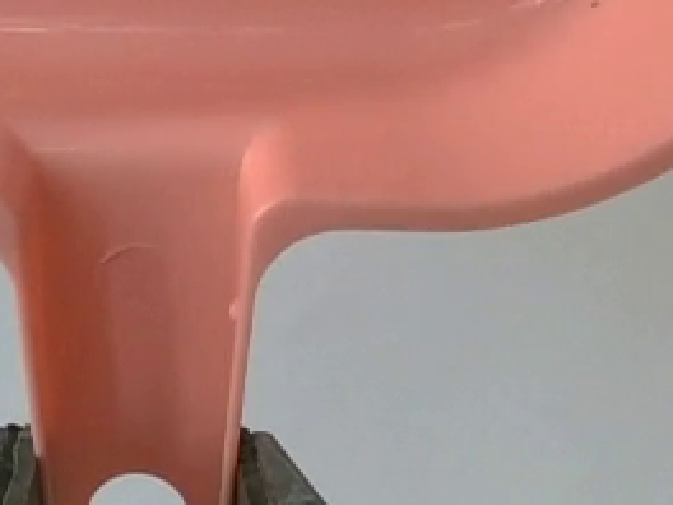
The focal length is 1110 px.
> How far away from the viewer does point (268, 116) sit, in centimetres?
12.5 cm
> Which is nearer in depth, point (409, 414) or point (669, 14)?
Point (669, 14)
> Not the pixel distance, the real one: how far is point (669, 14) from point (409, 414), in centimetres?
41.4 cm
